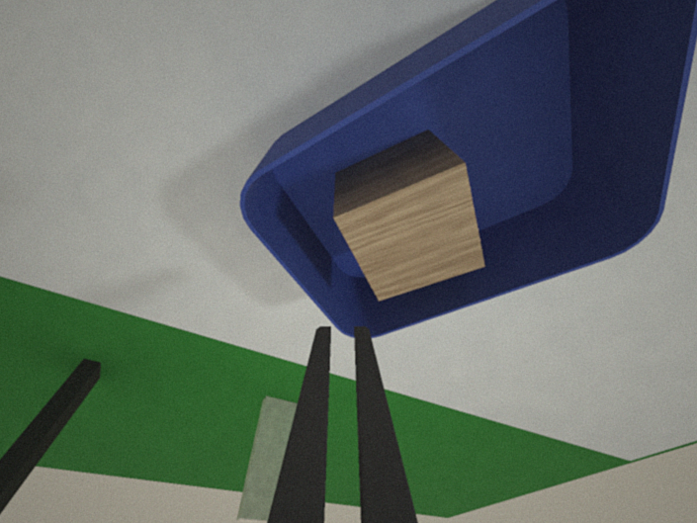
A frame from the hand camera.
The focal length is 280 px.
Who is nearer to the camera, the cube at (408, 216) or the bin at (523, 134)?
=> the cube
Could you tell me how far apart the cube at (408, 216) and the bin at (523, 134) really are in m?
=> 0.101 metres
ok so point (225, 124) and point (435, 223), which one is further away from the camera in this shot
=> point (225, 124)
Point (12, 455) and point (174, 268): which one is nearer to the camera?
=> point (174, 268)
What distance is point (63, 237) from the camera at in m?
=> 0.205 metres
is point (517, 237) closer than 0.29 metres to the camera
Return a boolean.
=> true
